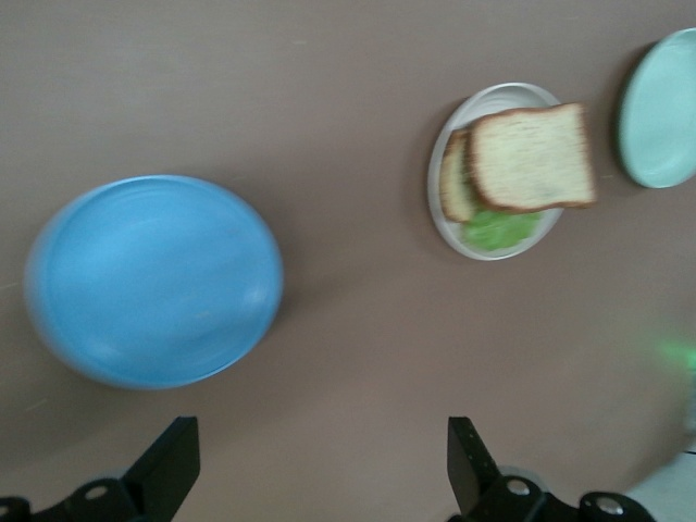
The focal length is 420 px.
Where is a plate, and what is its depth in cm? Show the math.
Position in the image: (153, 282)
Edges: (153, 175), (153, 387)
Apparent span = 387 - 175 = 212 px
Real span: about 19.8 cm
Depth = focal length * real span / apparent span = 420 * 19.8 / 212 = 39.2 cm
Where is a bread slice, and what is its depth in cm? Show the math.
Position in the image: (527, 154)
Edges: (467, 165), (588, 154)
Apparent span = sqrt((588 - 467)^2 + (165 - 154)^2) = 121 px
Real span: about 13.6 cm
Depth = focal length * real span / apparent span = 420 * 13.6 / 121 = 47.2 cm
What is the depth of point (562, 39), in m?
0.487
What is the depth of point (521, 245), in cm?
52.5
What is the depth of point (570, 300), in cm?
61.6
